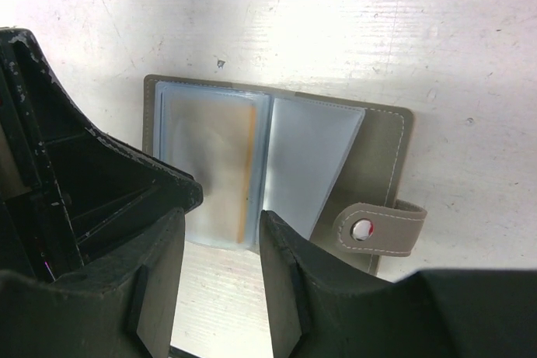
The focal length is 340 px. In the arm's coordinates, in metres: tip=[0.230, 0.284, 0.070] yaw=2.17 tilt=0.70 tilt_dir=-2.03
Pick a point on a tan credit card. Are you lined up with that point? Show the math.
Tan credit card: pixel (246, 171)
Where the gripper would land, going straight down: (257, 181)
Offset right in the picture ≈ -0.007 m
Offset up in the picture ≈ 0.006 m
Picture right, in the arm's axes = (cos(yaw), sin(yaw)) = (cos(2.17), sin(2.17)) = (-0.564, 0.826)
Picture up, in the arm's axes = (-sin(yaw), cos(yaw)) = (-0.826, -0.564)
Move = offset right × picture right + offset up × picture up = -0.007 × (-0.564, 0.826) + 0.006 × (-0.826, -0.564) = (-0.001, -0.009) m
New position = tip + move = (0.230, 0.284) + (-0.001, -0.009) = (0.229, 0.275) m
Length of the move = √((-0.001)² + (-0.009)²) = 0.009 m
Lined up (within 0.02 m)? 0.009 < 0.02, so yes
